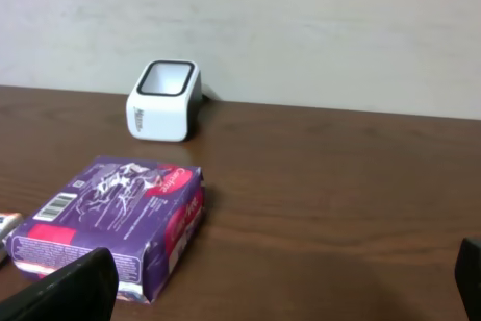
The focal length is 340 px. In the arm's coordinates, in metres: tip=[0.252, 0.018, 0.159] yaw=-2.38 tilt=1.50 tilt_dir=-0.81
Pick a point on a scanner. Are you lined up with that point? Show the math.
Scanner: at (165, 99)
Where the gripper would land if lowered straight down: below the image
Gap right in the image ≈ -0.157 m
Gap up in the image ≈ 0.373 m
Image right, in the arm's axes = (cos(yaw), sin(yaw)) = (cos(-2.38), sin(-2.38)) = (-0.724, -0.690)
Image up, in the arm's axes = (-sin(yaw), cos(yaw)) = (0.690, -0.724)
Move = gap right × image right + gap up × image up = -0.157 × (-0.724, -0.690) + 0.373 × (0.690, -0.724) = (0.371, -0.162) m
Goal = tip + move = (0.252, 0.018) + (0.371, -0.162) = (0.623, -0.144) m
Distance to move = √(0.371² + (-0.162)²) = 0.405 m
Lined up (within 0.02 m)? 0.405 ≥ 0.02, so no
